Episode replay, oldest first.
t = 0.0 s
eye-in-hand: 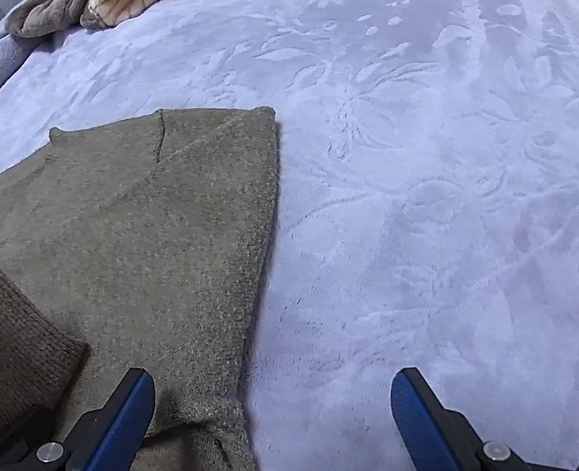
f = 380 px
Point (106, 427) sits 7.5 centimetres from the camera.
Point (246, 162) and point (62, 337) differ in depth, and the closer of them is point (62, 337).
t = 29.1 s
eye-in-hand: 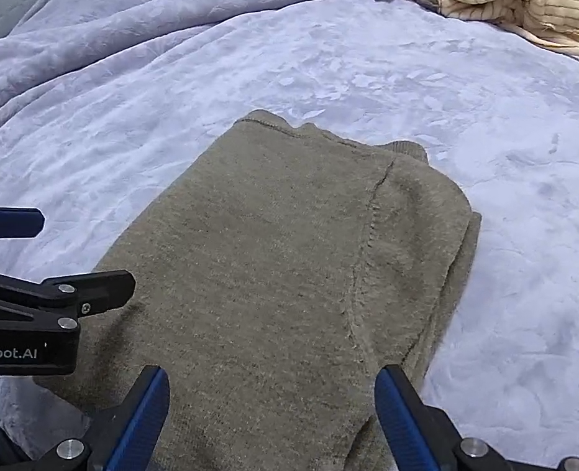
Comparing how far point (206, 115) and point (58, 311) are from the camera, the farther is point (206, 115).
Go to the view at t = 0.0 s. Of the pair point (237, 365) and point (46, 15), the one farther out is point (46, 15).
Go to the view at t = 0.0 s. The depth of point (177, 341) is 14.4 centimetres.
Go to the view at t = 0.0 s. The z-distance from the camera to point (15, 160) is 28.0 centimetres.
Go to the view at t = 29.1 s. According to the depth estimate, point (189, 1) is 60.2 centimetres from the camera.
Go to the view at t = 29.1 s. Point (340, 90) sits 41.0 centimetres from the camera.
